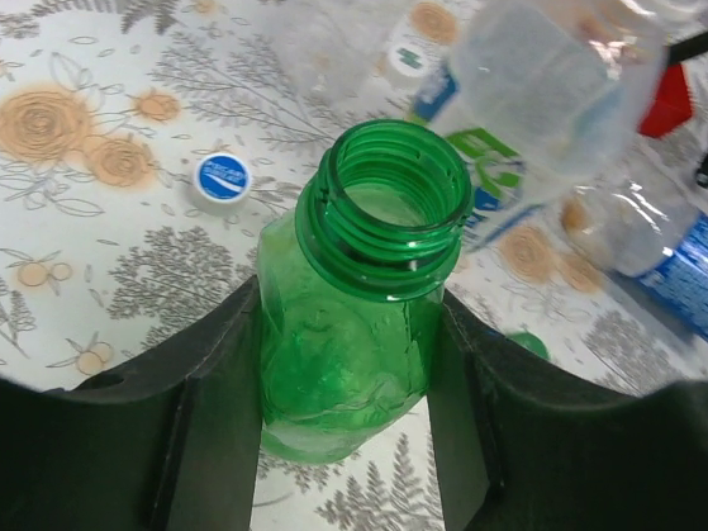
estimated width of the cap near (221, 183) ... 28 mm.
